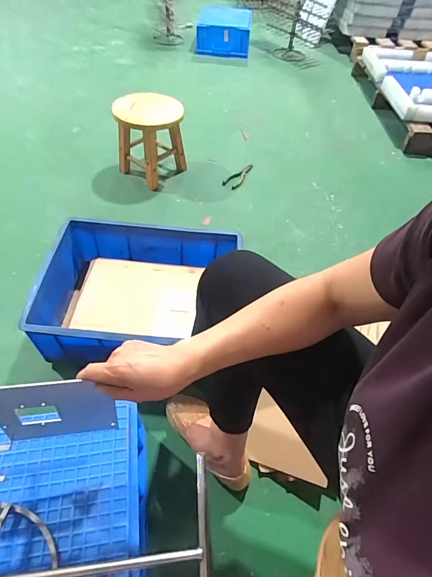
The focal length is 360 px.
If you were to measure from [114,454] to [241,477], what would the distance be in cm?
26.5

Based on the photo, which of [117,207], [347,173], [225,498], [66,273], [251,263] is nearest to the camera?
[251,263]

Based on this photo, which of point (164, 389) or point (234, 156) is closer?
point (164, 389)

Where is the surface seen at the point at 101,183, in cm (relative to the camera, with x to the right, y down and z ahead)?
(-45.7, -41.5, 141.8)

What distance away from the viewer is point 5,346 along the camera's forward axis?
0.974 meters

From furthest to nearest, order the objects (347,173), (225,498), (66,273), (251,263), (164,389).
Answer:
(347,173)
(66,273)
(225,498)
(251,263)
(164,389)

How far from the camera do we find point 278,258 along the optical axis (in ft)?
4.212

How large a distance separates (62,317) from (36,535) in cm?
56.9

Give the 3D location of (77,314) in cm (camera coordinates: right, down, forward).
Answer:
(-39.3, 7.4, 101.5)

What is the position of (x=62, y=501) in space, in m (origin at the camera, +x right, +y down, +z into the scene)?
(-0.252, 0.349, 0.584)

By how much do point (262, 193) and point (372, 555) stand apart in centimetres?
141.7

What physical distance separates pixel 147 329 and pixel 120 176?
2.560 ft

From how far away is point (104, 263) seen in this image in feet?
3.311

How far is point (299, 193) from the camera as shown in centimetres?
150.1

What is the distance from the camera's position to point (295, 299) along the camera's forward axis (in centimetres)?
43.8

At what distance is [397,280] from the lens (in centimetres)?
30.9

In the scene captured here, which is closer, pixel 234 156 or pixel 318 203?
pixel 318 203

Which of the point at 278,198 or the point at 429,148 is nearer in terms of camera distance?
the point at 278,198

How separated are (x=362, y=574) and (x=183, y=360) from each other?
267mm

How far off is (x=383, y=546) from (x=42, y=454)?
1.926 feet

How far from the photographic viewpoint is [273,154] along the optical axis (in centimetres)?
174.4

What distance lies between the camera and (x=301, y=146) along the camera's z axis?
1.806m

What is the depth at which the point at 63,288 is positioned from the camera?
1024 mm
